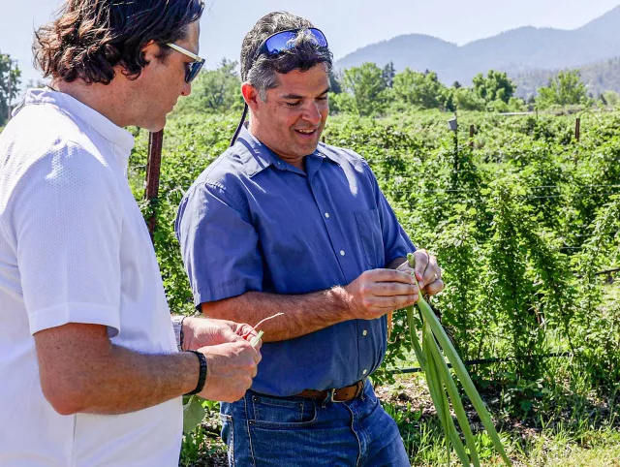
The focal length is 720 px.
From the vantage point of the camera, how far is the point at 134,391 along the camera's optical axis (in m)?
1.27

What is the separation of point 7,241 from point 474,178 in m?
7.01

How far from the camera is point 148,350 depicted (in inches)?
54.6

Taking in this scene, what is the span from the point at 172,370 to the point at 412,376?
3832 millimetres

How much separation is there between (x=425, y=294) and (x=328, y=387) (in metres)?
0.44

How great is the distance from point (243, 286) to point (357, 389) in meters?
0.51

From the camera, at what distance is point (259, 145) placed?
2.31 m

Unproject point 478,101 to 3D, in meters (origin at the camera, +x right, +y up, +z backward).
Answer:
(14.79, 11.63, -63.28)

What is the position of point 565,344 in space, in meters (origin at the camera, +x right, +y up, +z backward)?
(1.70, -0.74, -4.79)

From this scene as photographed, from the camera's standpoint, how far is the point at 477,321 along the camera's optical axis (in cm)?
471

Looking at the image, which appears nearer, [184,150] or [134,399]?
[134,399]

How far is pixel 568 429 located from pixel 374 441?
93.0 inches

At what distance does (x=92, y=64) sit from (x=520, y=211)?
388cm

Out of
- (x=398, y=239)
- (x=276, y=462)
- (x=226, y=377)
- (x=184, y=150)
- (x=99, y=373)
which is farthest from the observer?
(x=184, y=150)

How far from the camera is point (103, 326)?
48.1 inches

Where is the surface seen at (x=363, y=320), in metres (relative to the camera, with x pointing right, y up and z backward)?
(0.17, -0.27, -2.25)

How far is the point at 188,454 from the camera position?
371cm

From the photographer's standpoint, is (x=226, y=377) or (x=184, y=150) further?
(x=184, y=150)

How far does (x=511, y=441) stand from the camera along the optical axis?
13.5ft

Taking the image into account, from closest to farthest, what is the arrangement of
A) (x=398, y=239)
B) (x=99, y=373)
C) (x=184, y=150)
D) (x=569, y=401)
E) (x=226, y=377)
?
1. (x=99, y=373)
2. (x=226, y=377)
3. (x=398, y=239)
4. (x=569, y=401)
5. (x=184, y=150)

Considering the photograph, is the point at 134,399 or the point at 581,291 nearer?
the point at 134,399

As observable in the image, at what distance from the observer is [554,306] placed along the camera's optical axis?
15.5ft

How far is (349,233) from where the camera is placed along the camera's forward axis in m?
2.32
